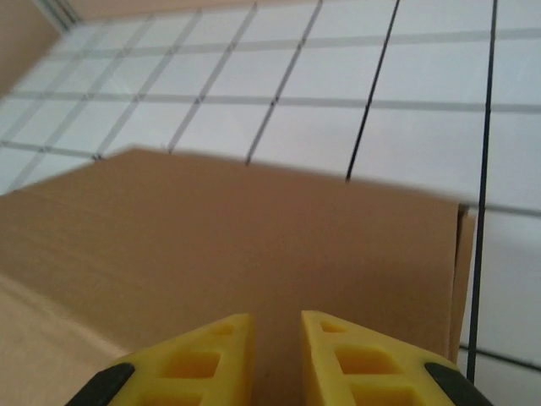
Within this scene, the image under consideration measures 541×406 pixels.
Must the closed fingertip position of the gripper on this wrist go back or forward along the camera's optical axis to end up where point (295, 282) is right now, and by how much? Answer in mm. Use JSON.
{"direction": "forward", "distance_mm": 47}

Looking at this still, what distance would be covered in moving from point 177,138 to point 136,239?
226 millimetres

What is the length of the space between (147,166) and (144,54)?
0.323 metres

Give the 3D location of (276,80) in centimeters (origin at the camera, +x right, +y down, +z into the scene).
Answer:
(0.8, -14.3, 38.0)

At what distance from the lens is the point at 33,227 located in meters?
0.188

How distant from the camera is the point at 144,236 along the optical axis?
0.174 metres

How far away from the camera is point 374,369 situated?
7.1 centimetres

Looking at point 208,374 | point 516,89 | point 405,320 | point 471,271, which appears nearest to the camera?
point 208,374

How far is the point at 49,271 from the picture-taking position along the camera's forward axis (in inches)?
5.95

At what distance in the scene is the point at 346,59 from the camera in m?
0.366

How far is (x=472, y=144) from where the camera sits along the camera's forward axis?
10.51 inches

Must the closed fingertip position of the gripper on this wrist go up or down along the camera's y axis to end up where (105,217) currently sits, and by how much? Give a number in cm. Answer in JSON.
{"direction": "up", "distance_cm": 2.8}

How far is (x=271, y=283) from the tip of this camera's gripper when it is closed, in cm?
4.6

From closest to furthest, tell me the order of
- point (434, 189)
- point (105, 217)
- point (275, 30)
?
point (105, 217)
point (434, 189)
point (275, 30)

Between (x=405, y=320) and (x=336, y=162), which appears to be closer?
(x=405, y=320)

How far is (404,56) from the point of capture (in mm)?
344

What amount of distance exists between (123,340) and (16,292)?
6.4 cm

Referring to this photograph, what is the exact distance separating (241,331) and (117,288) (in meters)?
0.085

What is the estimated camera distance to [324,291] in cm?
13.5

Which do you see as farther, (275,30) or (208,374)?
(275,30)

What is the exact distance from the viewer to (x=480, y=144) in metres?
0.265

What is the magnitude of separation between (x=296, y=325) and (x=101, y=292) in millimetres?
82

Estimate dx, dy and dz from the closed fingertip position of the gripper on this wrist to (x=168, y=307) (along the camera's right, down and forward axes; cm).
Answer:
(-4.2, 0.5, 3.6)

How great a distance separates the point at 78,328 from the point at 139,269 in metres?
0.035

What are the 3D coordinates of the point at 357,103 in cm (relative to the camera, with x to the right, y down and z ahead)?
(8.6, -10.1, 32.5)

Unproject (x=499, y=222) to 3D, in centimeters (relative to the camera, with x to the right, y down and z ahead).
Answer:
(15.8, 1.1, 22.9)
